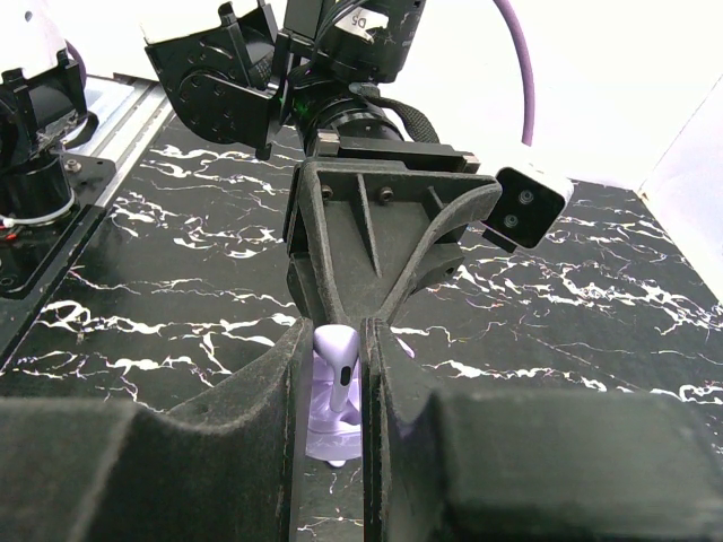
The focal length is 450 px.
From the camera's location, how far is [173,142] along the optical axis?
0.541 metres

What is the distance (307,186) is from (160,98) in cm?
55.0

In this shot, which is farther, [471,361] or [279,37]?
[471,361]

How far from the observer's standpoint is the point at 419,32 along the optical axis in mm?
576

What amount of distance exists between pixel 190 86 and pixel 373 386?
22.4 cm

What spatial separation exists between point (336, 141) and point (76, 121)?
0.279m

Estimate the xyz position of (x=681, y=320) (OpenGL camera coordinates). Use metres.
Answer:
(0.360, -0.051, -0.496)

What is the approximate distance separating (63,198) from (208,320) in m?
0.179

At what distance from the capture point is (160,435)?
1.65 inches

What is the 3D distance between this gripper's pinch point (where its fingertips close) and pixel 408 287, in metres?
0.047

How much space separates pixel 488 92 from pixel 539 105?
0.267 ft

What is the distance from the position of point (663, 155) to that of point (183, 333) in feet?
2.447

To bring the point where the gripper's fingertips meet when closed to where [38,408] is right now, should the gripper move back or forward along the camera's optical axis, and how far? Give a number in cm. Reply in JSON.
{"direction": "back", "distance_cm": 11.6}

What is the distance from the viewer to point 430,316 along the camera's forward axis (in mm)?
420

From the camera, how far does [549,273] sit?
507mm

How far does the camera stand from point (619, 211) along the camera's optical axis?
0.649 metres

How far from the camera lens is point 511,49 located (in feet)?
1.940

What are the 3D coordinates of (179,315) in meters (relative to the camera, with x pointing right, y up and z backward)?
(-0.150, -0.033, -0.363)

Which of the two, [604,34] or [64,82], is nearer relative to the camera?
[64,82]

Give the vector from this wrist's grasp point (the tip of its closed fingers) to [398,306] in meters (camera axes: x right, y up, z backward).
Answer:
(0.022, 0.004, -0.028)

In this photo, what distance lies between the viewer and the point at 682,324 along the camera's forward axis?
490 millimetres

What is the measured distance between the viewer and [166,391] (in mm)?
314

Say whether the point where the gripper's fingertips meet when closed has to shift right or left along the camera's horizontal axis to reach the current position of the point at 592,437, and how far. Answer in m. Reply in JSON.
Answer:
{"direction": "right", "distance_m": 0.025}

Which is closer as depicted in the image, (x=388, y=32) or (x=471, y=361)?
(x=388, y=32)

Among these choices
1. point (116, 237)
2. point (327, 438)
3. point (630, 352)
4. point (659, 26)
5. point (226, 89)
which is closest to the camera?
point (327, 438)

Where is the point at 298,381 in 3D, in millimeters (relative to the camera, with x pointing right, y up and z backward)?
(-16, -27, -113)

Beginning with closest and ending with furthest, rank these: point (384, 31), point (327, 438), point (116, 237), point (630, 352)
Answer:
point (327, 438) < point (384, 31) < point (116, 237) < point (630, 352)
